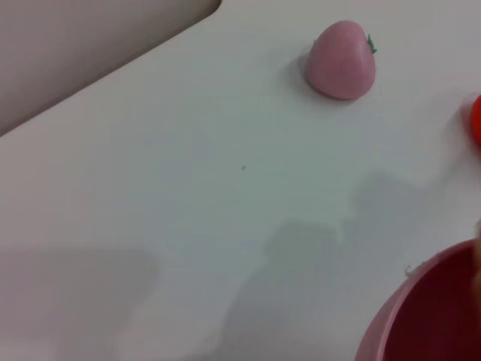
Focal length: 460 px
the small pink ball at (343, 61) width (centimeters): 5.9
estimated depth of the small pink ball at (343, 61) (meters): 0.380
